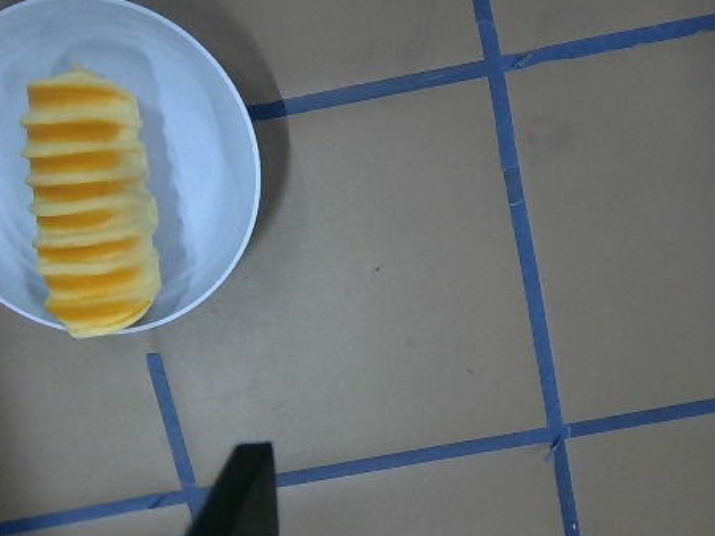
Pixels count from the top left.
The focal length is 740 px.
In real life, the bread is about 6.0 in long.
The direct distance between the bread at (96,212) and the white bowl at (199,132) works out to 3.0 in.
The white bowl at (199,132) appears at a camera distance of 17.7 in.
